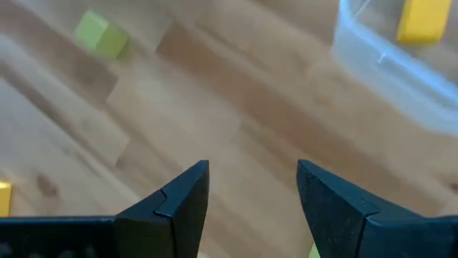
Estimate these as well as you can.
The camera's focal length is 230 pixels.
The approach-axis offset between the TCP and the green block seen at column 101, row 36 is 14.3 centimetres.
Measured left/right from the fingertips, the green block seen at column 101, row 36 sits 13.9 centimetres to the left.
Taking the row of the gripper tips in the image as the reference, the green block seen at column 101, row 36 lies above it.
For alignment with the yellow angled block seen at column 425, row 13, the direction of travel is right.
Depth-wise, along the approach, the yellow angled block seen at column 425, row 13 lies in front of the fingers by 9.8 centimetres.
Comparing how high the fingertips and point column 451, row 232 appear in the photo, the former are higher.
